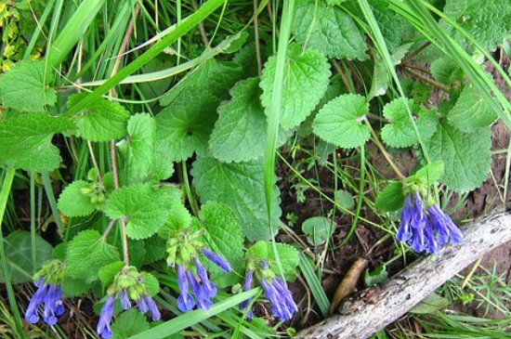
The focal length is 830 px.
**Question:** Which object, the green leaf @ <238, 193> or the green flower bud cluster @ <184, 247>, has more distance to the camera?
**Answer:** green leaf

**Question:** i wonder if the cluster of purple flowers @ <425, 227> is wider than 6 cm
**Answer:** no

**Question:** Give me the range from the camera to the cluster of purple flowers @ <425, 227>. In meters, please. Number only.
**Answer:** 0.439

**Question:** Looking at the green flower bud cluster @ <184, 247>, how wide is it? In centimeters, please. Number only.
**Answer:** 2.3

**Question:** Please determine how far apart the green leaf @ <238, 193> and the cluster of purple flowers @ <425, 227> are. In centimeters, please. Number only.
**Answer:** 10.9

